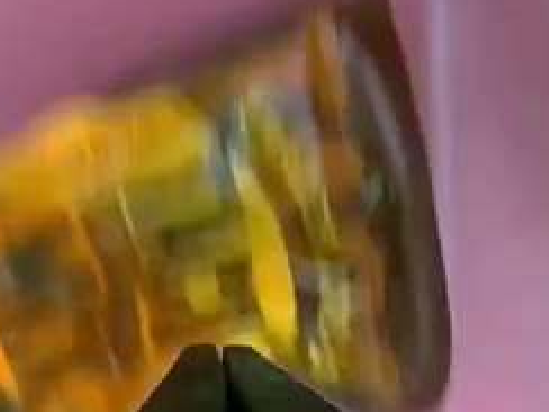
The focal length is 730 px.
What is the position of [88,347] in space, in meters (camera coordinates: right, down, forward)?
(-0.037, 0.028, 0.140)

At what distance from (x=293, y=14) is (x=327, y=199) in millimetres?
34

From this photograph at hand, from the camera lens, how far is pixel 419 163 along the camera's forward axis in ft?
0.48

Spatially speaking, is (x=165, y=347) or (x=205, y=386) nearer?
(x=205, y=386)

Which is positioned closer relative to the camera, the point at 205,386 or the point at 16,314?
the point at 205,386

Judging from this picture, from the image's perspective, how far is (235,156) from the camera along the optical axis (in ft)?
0.44

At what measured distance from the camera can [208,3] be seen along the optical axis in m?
0.13

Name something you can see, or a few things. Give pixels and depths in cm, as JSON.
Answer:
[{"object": "crinkled orange-brown spice packet", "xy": [124, 271], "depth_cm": 13.8}]

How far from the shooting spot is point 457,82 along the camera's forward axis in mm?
144

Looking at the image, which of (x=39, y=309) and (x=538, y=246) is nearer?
(x=39, y=309)

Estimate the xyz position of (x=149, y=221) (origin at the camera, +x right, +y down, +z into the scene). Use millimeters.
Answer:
(-24, 3, 136)

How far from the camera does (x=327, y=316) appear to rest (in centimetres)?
15.0

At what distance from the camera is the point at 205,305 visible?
142 mm

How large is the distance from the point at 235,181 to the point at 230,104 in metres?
0.01

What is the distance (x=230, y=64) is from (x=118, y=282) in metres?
0.05

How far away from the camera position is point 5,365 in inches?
5.46

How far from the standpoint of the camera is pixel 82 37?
0.13 m
